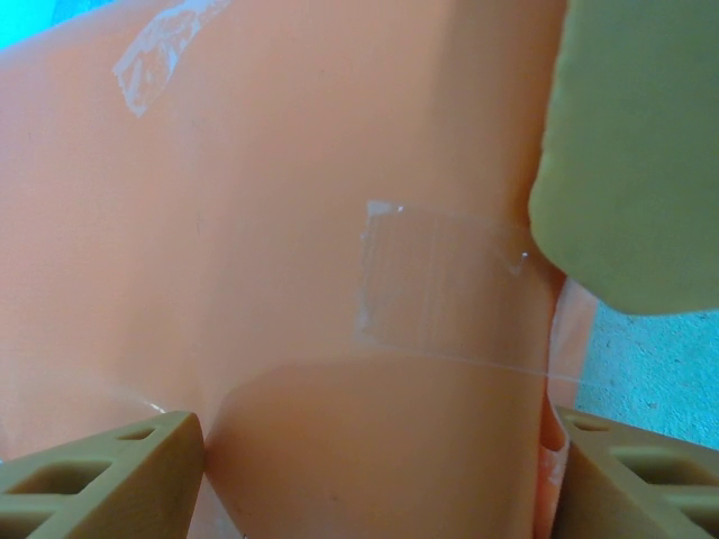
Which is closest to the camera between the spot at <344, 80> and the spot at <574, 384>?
the spot at <344, 80>
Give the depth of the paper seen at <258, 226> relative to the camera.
9.4 centimetres
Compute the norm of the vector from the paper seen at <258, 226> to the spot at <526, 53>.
6.1 centimetres
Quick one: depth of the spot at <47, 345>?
12.4 centimetres
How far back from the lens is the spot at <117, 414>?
10.9 centimetres
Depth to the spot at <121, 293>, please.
11.2 centimetres
